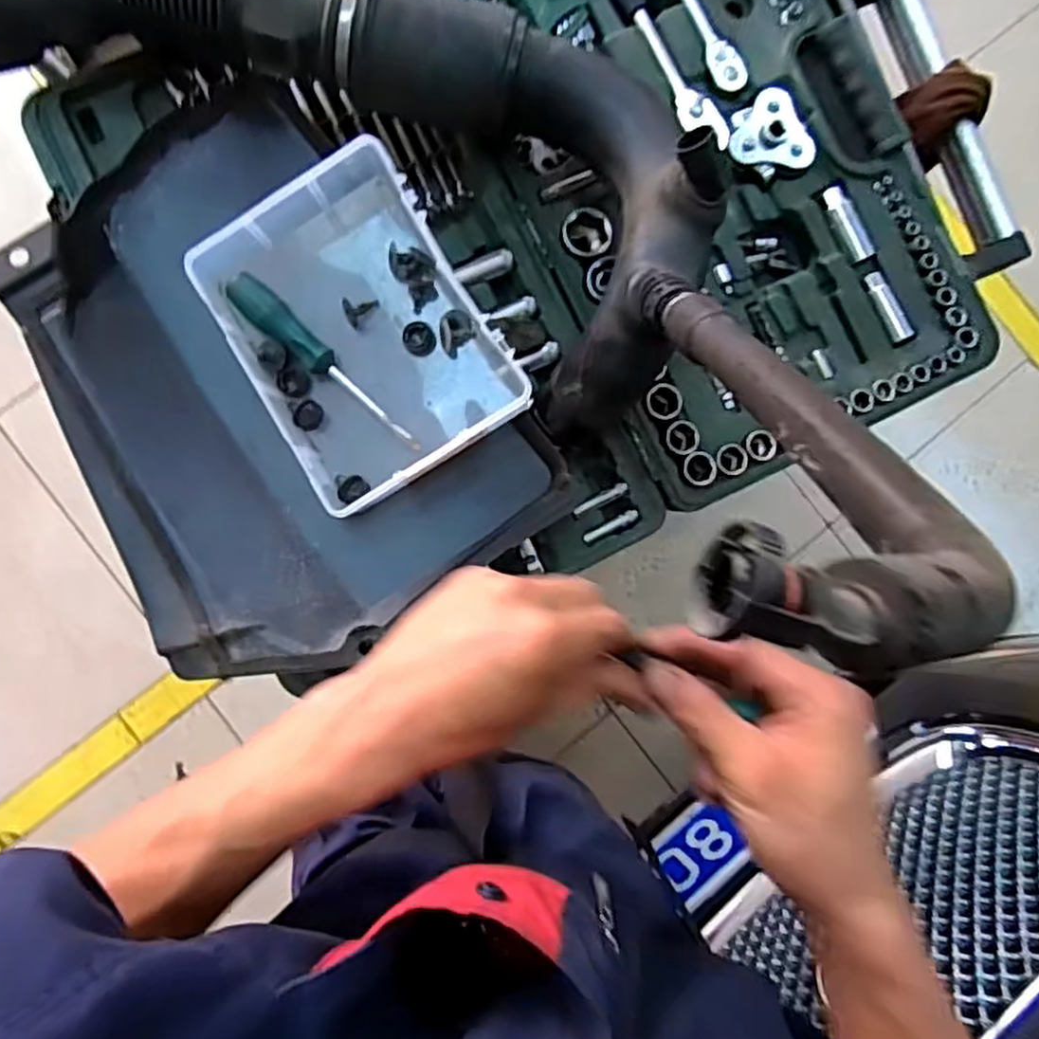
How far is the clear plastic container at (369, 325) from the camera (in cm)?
53.0
